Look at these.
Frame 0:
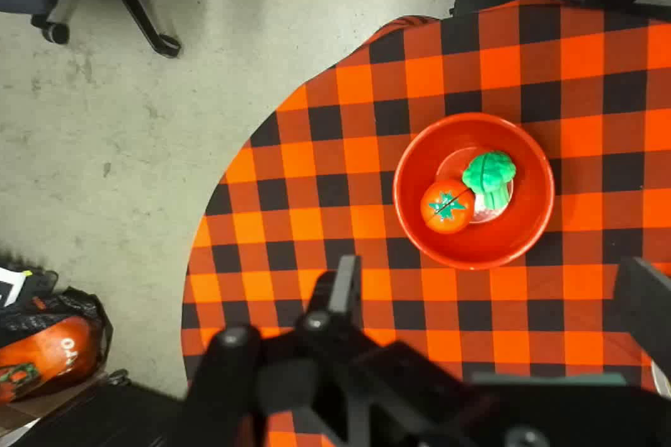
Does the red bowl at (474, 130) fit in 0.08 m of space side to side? No.
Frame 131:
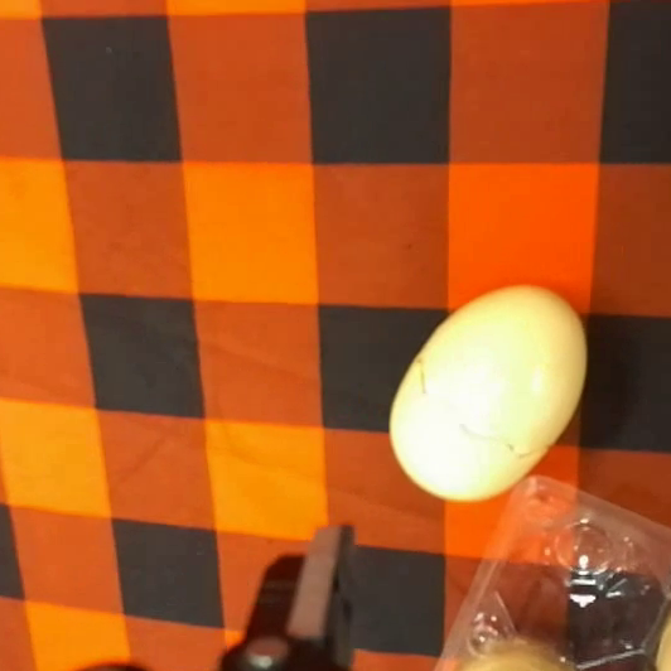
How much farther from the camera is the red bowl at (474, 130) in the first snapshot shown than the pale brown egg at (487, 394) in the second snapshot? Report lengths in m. 0.273 m.
